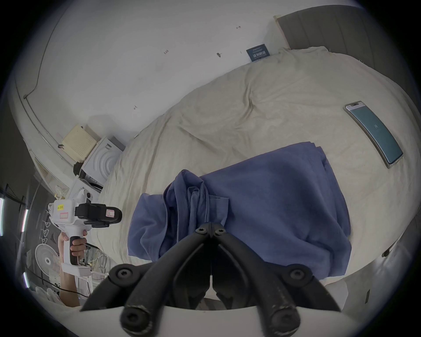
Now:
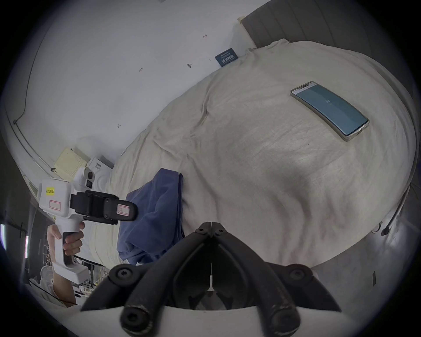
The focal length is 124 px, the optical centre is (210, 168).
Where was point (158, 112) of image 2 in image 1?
[179, 98]
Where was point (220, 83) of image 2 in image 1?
[260, 77]
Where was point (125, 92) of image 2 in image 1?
[146, 73]
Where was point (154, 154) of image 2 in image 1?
[182, 142]
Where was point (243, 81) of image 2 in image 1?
[290, 81]
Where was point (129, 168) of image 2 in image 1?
[145, 153]
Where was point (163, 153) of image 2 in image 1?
[194, 143]
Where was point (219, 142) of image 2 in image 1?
[276, 142]
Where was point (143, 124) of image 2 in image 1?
[162, 109]
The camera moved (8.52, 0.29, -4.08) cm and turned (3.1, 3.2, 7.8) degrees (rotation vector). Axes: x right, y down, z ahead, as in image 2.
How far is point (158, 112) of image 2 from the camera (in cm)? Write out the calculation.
Same point in image 1: (179, 98)
Lens distortion: too large to triangulate
Depth by eye: about 109.9 cm
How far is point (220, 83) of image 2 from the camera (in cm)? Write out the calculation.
Same point in image 1: (260, 77)
Lens distortion: too large to triangulate
Depth by eye: about 45.0 cm
